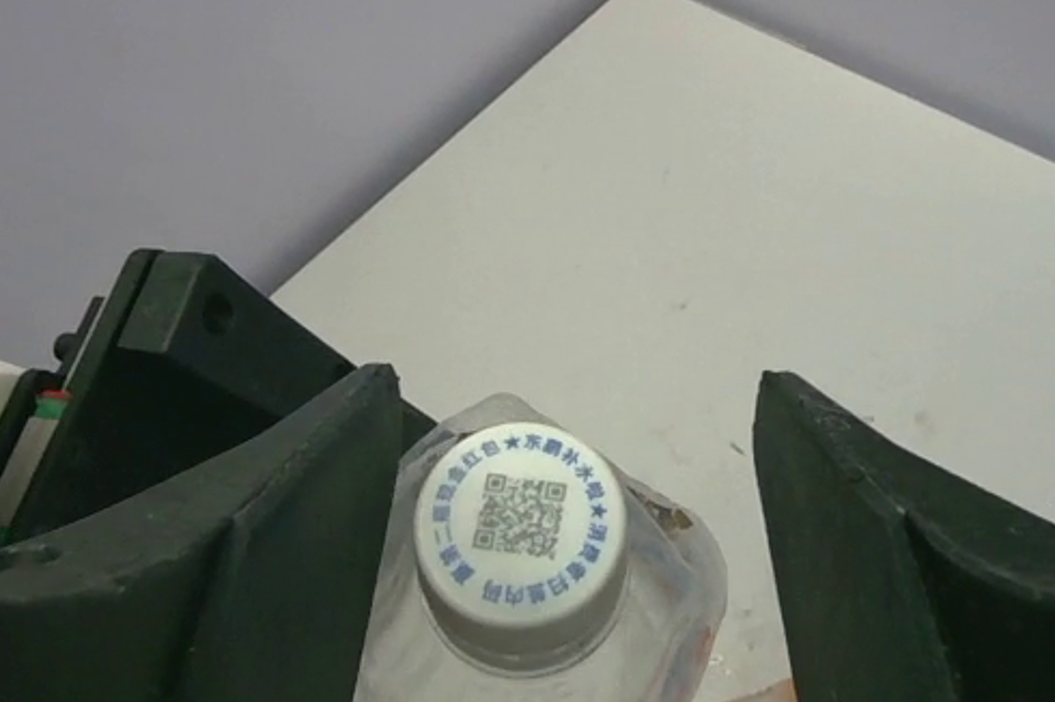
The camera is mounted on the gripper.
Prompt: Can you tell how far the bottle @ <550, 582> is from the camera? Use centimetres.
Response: About 12.4 centimetres from the camera.

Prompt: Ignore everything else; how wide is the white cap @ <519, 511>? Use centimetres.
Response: 2.8 centimetres or so.

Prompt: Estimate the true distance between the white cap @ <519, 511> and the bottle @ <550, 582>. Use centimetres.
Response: 1.1 centimetres or so.

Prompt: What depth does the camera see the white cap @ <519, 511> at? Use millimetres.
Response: The white cap @ <519, 511> sits about 130 millimetres away.

